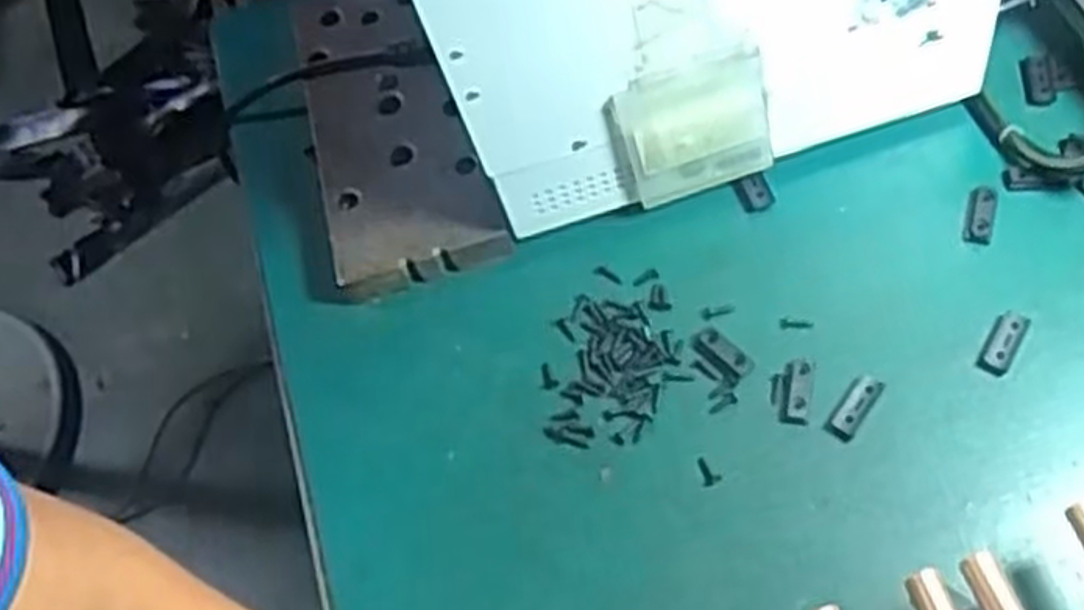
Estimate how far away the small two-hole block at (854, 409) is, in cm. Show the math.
Edge pixels: (873, 377), (835, 438)
Real size ≈ 3.8 cm
Size in the image = √((873 − 835)² + (438 − 377)²) = 72 px
Focal length ≈ 1120 px
Depth = focal length × real size ÷ size in the image = 1120 × 3.8 ÷ 72 = 59.1 cm
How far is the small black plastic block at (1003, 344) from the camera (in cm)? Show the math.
Edge pixels: (1017, 312), (988, 374)
Real size ≈ 3.7 cm
Size in the image = √((1017 − 988)² + (374 − 312)²) = 68 px
Depth = focal length × real size ÷ size in the image = 1120 × 3.7 ÷ 68 = 60.9 cm
